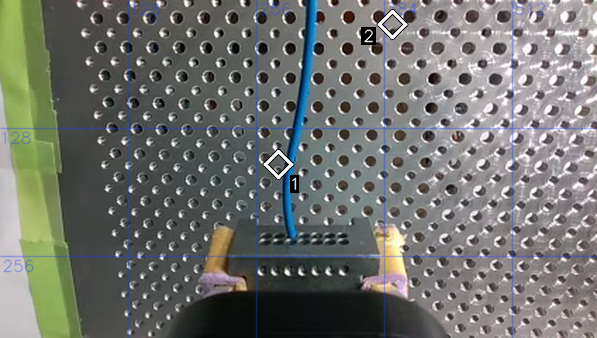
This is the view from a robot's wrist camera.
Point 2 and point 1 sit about 0.13 metres from each other.
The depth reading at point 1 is 0.33 metres.
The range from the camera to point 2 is 0.29 metres.
